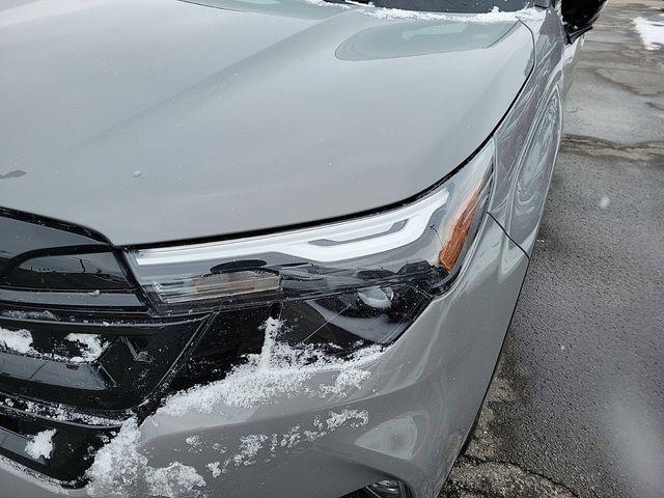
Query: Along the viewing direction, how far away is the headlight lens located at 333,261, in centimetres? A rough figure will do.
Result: About 118 centimetres.
